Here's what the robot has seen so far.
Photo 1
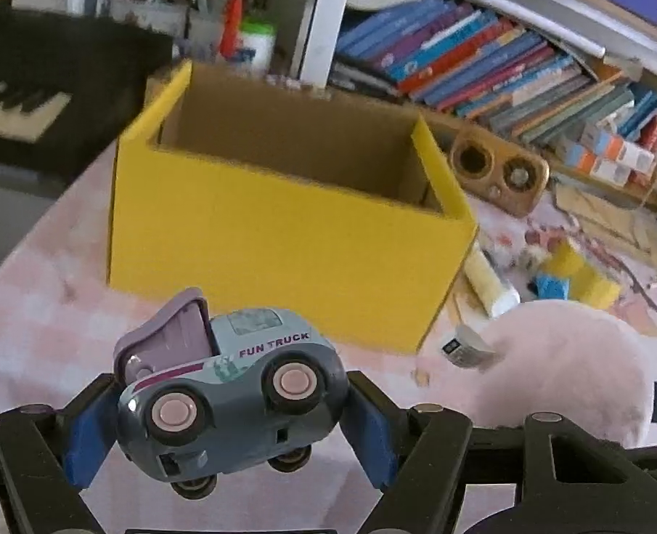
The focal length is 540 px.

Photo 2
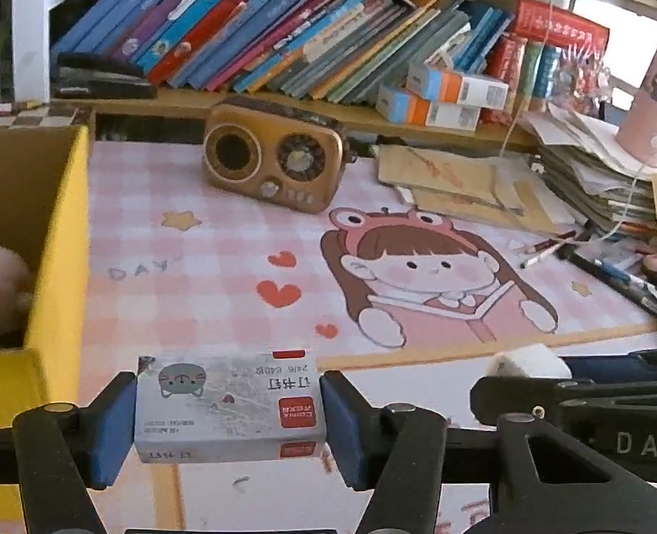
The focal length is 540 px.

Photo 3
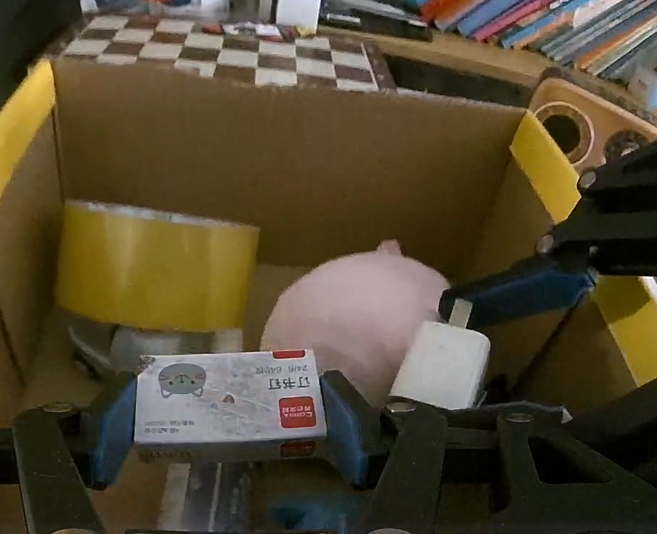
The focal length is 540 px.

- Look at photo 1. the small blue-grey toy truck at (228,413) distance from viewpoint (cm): 11.5
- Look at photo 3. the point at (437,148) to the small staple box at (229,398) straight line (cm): 16.3
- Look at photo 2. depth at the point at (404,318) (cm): 40.7
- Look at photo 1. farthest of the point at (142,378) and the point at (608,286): point at (608,286)
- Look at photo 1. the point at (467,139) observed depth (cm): 67.3
